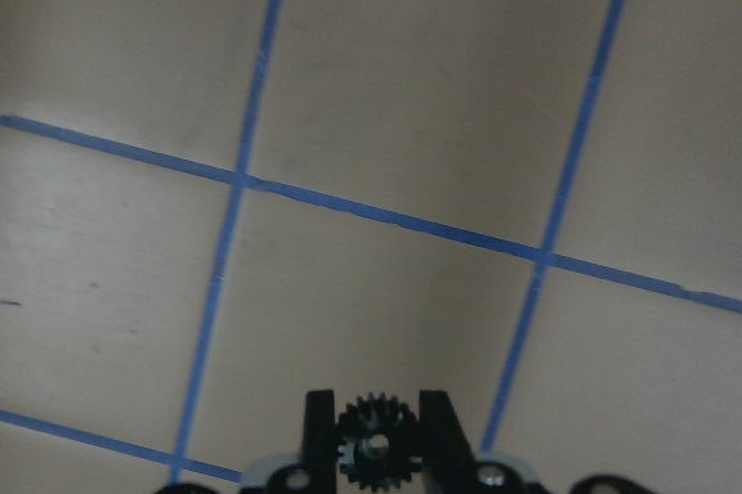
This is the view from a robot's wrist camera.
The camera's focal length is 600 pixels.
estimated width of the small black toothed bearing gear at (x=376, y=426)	0.017 metres.
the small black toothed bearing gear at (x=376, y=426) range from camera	0.140 metres.
